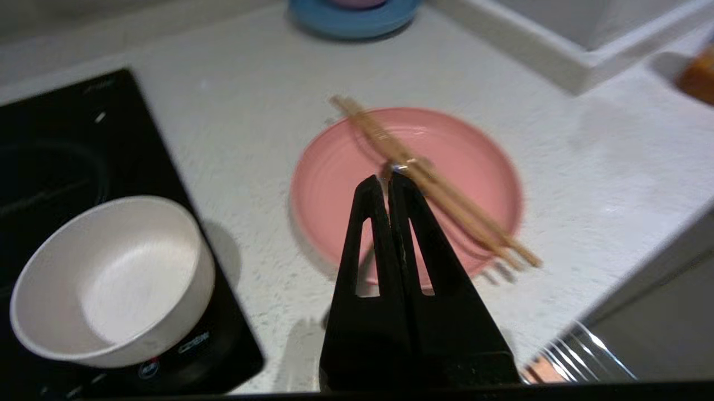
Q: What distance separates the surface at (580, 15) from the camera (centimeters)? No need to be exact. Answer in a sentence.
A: The camera sees the surface at (580, 15) at a depth of 39 centimeters.
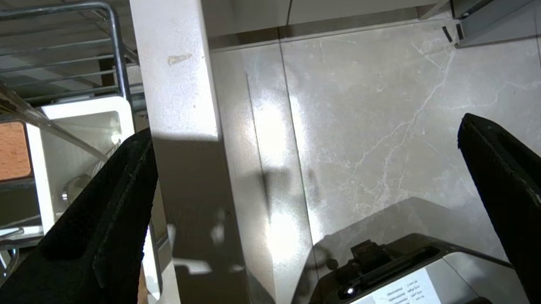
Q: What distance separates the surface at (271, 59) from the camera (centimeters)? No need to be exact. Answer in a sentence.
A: The camera sees the surface at (271, 59) at a depth of 87 centimeters.
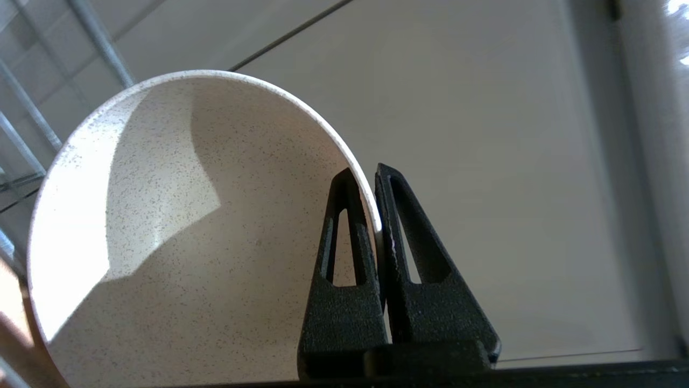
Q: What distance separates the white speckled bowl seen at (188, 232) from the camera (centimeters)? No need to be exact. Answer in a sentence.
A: The camera sees the white speckled bowl seen at (188, 232) at a depth of 17 centimeters.
